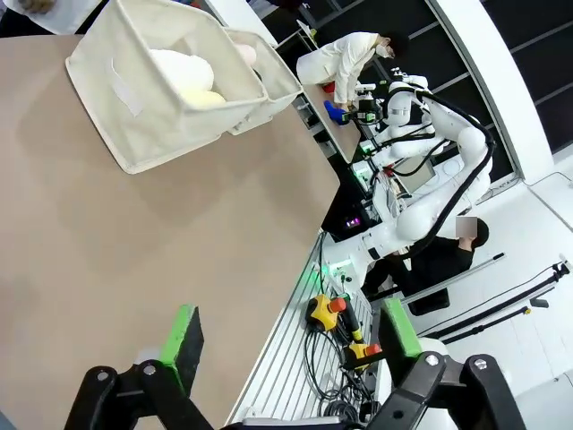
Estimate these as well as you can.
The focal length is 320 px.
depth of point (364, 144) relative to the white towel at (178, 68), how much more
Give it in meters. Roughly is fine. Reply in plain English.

Point (364, 144) sits 2.3 meters further back.

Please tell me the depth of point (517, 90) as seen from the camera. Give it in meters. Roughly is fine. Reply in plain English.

I'd say 3.6 meters.

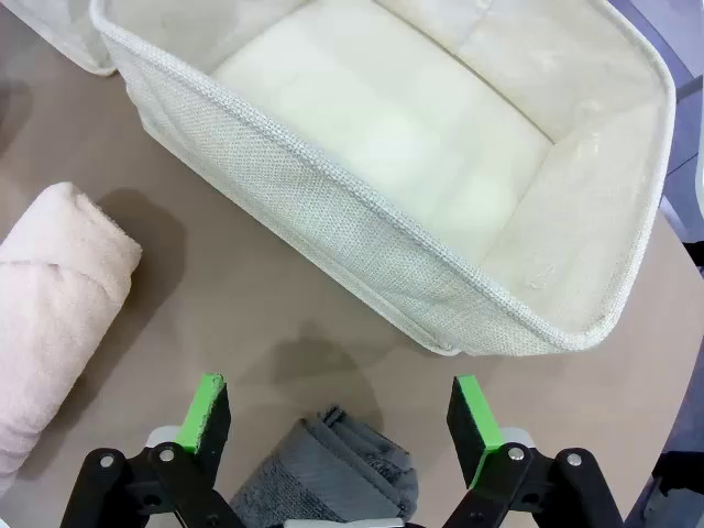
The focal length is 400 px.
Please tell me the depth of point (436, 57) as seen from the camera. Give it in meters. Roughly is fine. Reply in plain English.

I'd say 0.3 meters.

